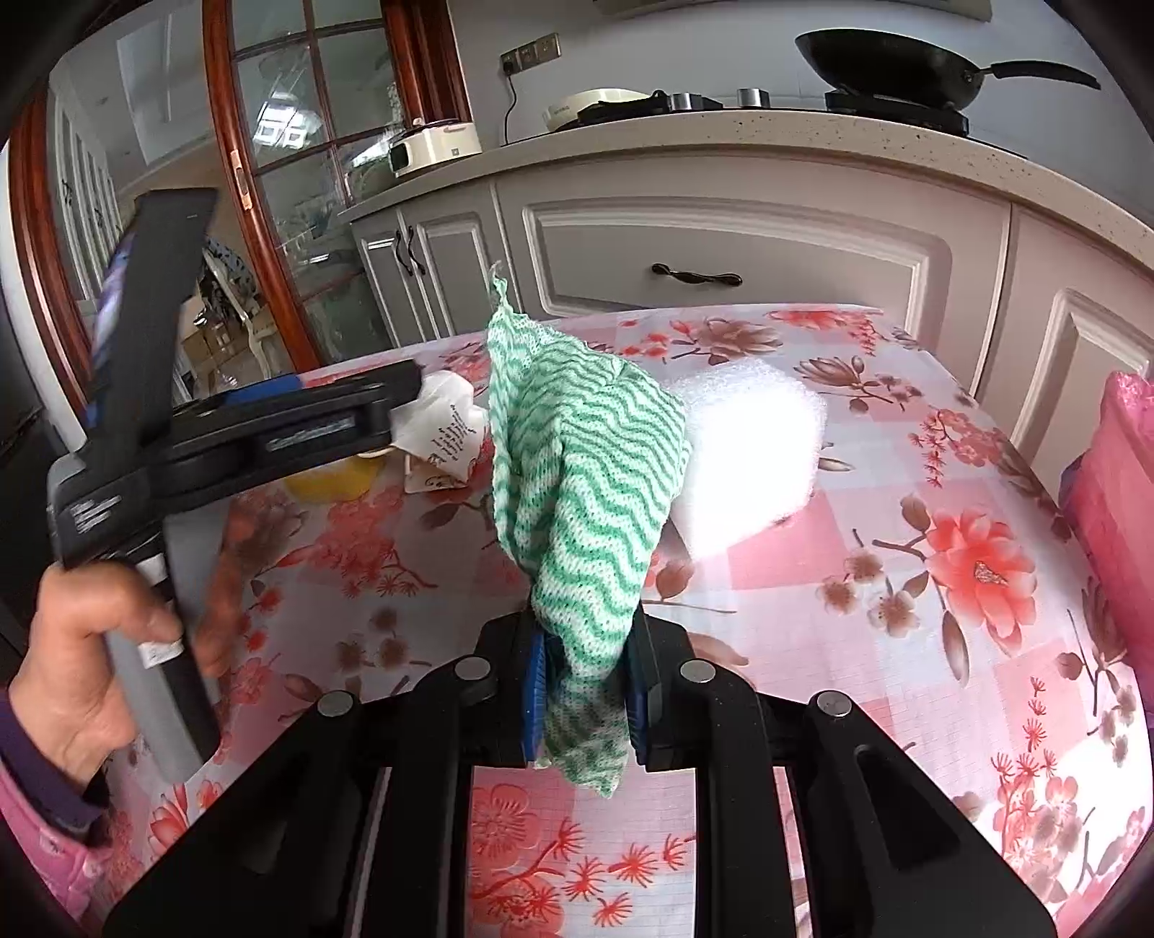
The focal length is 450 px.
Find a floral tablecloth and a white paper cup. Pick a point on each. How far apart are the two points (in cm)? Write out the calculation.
Floral tablecloth: pixel (901, 649), depth ≈ 13.2 cm
White paper cup: pixel (443, 432), depth ≈ 23.2 cm
Gap across the image ≈ 22.1 cm
Depth gap = 23.2 - 13.2 = 10.0 cm
Total distance = sqrt(gap across the image^2 + depth gap^2) = sqrt(22.1^2 + 10.0^2) = 24.3 cm
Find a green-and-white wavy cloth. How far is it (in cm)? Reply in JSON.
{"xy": [584, 491], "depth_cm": 9.3}
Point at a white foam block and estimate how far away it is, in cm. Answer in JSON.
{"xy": [750, 462], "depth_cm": 16.3}
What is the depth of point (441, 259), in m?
0.869
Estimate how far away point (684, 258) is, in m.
0.507
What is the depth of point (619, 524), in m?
0.094
